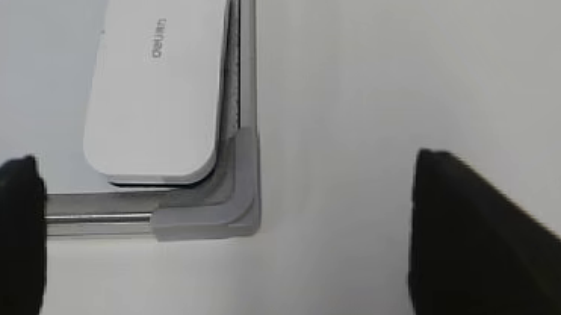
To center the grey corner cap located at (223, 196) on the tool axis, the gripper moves 0.002 metres to the right and 0.127 metres down.
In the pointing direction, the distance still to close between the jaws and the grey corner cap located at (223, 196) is 0.181 metres.
